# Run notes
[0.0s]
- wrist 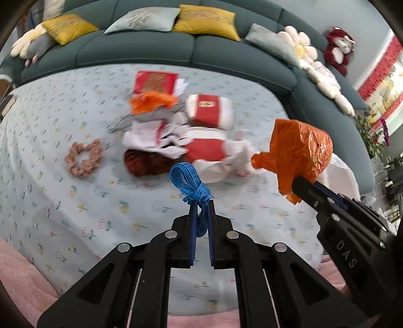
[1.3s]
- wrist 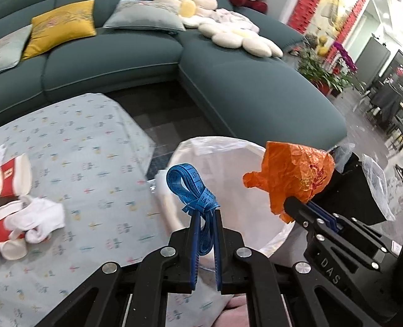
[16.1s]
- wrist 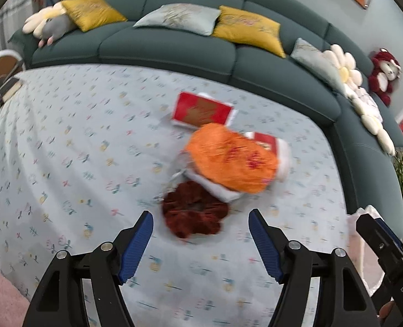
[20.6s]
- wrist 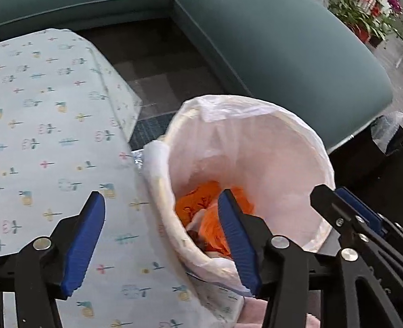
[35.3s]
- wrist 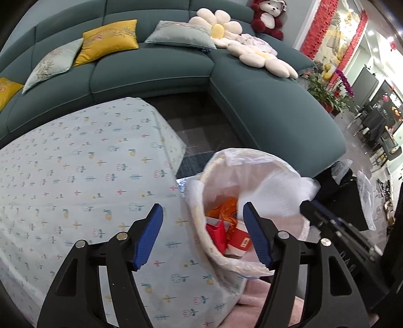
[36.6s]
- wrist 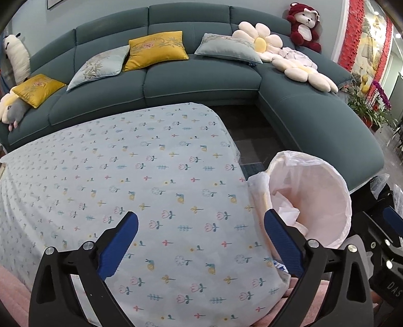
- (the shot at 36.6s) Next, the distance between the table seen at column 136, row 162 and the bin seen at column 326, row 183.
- 47.9 centimetres.
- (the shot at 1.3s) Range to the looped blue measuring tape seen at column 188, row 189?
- 12.6 centimetres.
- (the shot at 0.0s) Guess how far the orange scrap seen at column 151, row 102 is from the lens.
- 19.8 centimetres.
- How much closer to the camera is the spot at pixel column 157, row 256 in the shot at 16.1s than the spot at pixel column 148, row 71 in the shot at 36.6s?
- 64.4 centimetres.
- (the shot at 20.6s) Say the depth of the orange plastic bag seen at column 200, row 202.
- 46.9 centimetres.
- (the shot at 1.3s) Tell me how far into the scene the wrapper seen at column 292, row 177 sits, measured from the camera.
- 15.7 centimetres.
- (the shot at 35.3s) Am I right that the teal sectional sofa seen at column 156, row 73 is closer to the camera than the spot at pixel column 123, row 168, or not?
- Nope.
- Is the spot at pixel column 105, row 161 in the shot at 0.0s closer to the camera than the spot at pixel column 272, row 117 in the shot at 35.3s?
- Yep.
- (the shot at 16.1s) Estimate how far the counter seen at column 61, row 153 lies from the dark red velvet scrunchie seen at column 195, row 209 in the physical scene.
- 24.1 centimetres.
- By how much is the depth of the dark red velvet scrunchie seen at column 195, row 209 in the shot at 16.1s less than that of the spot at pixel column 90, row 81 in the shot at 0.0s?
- 8.8 centimetres.
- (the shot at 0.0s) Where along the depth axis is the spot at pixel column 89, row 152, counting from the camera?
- 21.8 centimetres.
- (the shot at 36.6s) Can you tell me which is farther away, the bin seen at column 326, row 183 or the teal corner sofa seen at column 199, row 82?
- The teal corner sofa.
